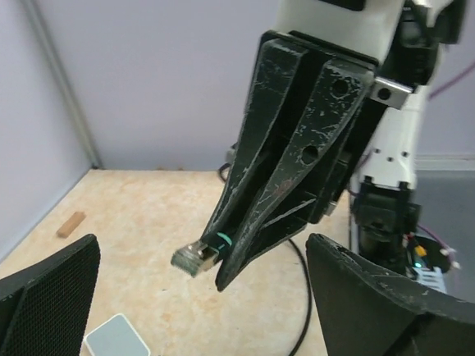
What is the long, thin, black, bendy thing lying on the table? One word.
Cable
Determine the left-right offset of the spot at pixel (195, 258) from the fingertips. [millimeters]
3 mm to the left, approximately.
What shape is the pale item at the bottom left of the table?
It is rectangular with rounded corners.
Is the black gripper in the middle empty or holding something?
It is holding a small object at its tip.
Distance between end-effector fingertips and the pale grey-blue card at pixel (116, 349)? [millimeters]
My estimate: 446 mm.
